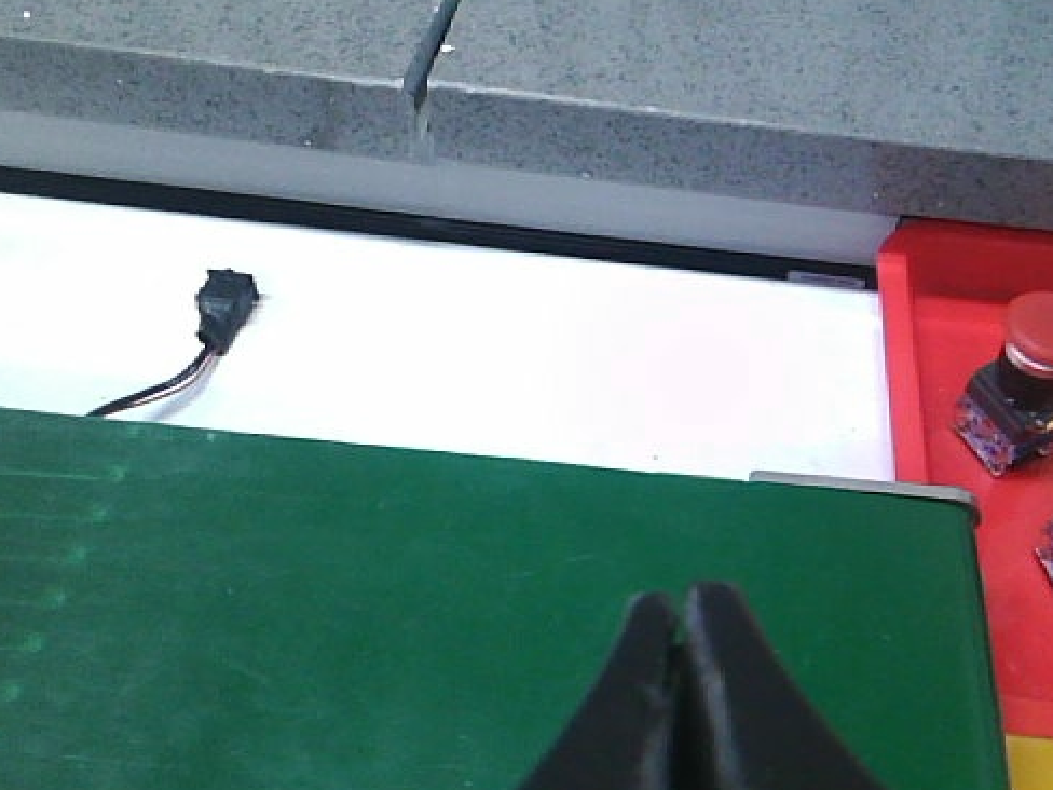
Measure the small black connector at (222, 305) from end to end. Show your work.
True size ≈ 3.7 cm
Opposite edges: (204, 343), (239, 273)
Size in pixels = sqrt((239 - 204)^2 + (343 - 273)^2) = 78 px
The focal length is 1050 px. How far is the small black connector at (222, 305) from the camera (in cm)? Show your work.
Depth = focal length * true size / size in pixels = 1050 * 3.7 / 78 = 49.8 cm
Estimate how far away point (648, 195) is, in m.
0.505
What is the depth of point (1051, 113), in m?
0.474
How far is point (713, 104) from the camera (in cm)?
46.0
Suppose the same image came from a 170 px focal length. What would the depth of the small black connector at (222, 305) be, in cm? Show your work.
Depth = focal length * true size / size in pixels = 170 * 3.7 / 78 = 8.1 cm
